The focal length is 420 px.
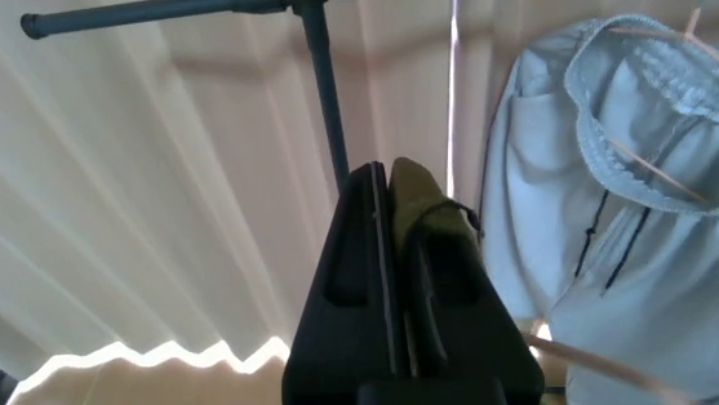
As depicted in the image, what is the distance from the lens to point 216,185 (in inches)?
26.50

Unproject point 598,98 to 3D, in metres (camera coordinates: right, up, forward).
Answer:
(0.224, 0.097, 0.390)

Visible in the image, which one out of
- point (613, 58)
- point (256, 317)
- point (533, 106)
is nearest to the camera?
point (613, 58)

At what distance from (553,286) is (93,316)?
1.090 metres

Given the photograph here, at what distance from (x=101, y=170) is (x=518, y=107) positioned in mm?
630

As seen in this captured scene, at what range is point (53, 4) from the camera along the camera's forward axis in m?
0.467

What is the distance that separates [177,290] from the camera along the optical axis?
0.946 metres

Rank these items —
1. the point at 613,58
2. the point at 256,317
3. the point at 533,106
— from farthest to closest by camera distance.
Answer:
the point at 256,317
the point at 533,106
the point at 613,58

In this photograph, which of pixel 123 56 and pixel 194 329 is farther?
pixel 194 329

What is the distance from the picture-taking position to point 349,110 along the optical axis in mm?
566

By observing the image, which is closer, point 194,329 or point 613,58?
point 613,58

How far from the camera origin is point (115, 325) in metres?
1.113

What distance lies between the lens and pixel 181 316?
104.8 cm

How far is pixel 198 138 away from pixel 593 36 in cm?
50.2

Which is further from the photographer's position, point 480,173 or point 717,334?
point 480,173

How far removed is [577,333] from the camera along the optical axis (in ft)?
1.923

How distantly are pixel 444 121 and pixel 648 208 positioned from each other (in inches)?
9.57

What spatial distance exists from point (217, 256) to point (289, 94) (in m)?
0.416

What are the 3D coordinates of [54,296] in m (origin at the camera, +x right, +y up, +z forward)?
(-0.737, -0.227, 1.010)

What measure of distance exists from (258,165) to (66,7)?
0.988 feet

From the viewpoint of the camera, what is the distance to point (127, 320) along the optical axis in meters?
1.087

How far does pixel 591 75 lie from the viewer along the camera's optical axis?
0.379 meters

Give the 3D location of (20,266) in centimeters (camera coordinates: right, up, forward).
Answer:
(-74.8, -14.1, 91.7)
